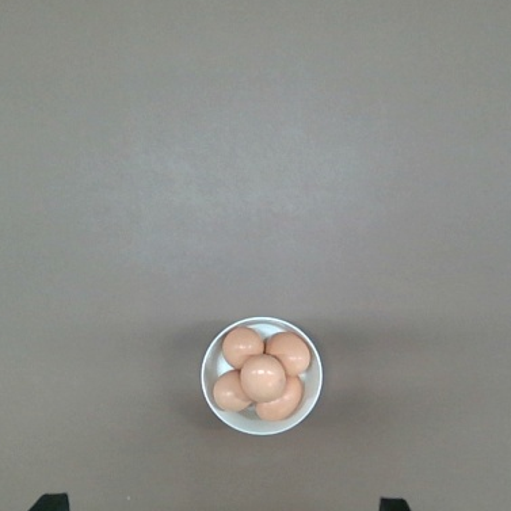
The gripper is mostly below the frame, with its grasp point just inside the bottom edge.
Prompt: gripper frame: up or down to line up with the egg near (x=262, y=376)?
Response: Down

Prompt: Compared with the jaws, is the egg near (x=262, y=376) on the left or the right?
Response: Right

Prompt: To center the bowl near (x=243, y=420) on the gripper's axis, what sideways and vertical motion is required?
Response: 0.6 centimetres to the left, 8.7 centimetres down

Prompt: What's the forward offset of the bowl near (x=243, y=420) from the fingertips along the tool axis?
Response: 36.2 centimetres

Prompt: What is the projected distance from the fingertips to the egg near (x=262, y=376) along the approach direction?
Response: 33.5 centimetres

